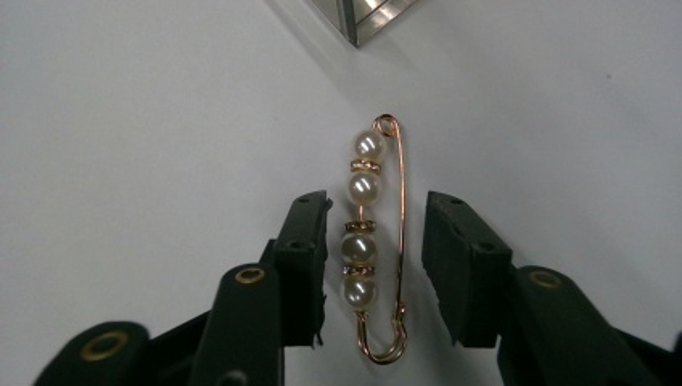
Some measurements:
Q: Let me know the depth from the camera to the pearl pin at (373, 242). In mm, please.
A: It's 105 mm away.
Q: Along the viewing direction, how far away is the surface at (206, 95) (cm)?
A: It's 12.4 cm away.
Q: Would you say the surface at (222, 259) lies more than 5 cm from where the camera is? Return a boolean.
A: true
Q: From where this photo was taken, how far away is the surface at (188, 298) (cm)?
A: Maybe 11.2 cm.
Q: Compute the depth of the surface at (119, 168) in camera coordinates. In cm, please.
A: The camera is 12.2 cm from the surface at (119, 168).
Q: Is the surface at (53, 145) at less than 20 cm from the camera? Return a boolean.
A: true
